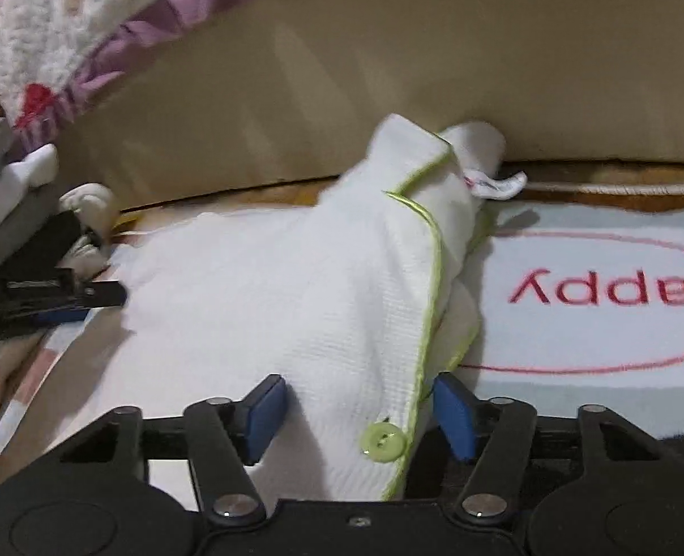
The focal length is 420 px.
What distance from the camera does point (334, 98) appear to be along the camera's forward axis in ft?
0.952

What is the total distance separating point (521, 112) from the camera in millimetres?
242

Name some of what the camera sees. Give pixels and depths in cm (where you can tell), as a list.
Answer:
- purple frill (112, 56)
- white garment (280, 303)
- green button (386, 443): 12.3 cm

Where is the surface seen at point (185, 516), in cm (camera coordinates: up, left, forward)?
(-3.4, 2.3, 5.1)

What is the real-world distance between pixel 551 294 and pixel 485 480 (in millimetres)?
142

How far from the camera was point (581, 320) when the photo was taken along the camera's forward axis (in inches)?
6.43

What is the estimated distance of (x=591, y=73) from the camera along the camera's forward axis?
201 mm

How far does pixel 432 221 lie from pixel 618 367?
97 millimetres

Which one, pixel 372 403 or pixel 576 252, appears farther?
pixel 576 252

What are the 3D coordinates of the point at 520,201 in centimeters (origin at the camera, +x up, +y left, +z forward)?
(4.6, -10.6, 23.5)

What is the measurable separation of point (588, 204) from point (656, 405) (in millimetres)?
132

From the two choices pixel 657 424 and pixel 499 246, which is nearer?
pixel 657 424

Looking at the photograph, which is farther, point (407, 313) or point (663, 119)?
point (663, 119)

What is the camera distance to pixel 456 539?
4.8 centimetres

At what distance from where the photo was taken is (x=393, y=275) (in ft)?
0.509

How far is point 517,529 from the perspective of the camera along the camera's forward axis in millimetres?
50

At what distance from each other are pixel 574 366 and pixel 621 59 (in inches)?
7.19

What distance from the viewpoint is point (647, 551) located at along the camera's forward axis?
3.7 cm
